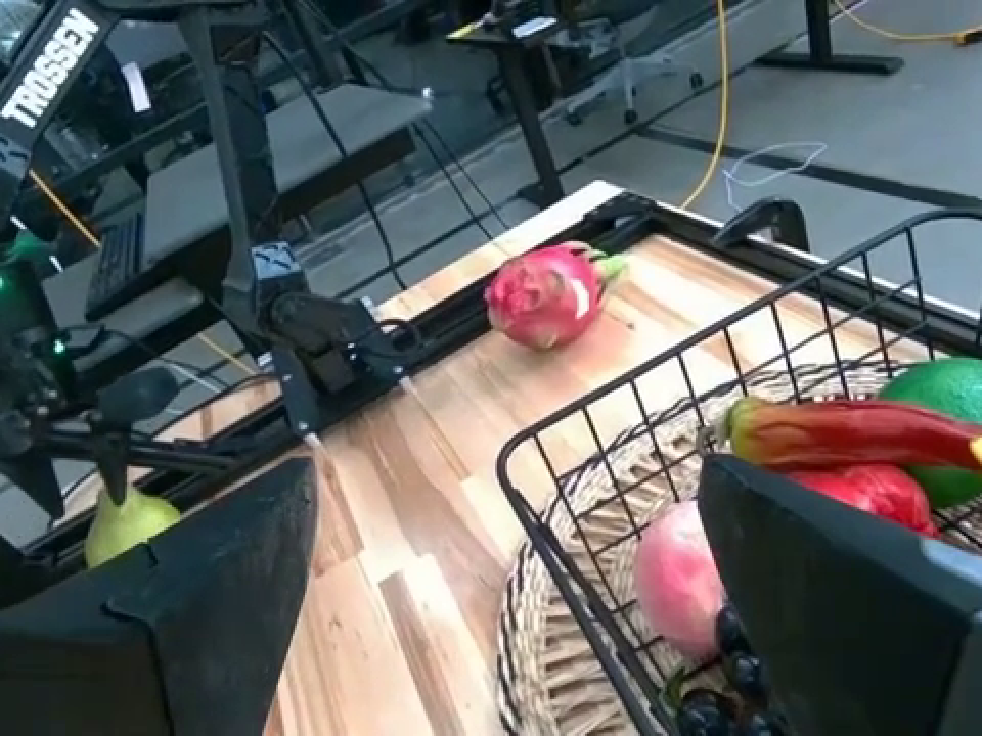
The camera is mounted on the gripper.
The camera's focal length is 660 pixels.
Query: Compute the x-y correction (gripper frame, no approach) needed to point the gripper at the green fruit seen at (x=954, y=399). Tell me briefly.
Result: Go 23.9 cm right and 7.5 cm down.
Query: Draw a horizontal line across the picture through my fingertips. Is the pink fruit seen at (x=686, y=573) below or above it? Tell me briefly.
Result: The pink fruit seen at (x=686, y=573) appears below the fingertips in the picture.
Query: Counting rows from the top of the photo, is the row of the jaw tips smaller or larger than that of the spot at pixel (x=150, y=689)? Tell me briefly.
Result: The row number is smaller for the jaw tips.
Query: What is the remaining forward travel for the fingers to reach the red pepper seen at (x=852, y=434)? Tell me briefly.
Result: 19.0 cm forward.
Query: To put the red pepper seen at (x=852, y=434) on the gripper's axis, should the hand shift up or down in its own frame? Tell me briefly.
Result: Go down.
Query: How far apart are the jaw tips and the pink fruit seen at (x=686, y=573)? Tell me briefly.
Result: Around 24.4 cm to the pink fruit seen at (x=686, y=573).
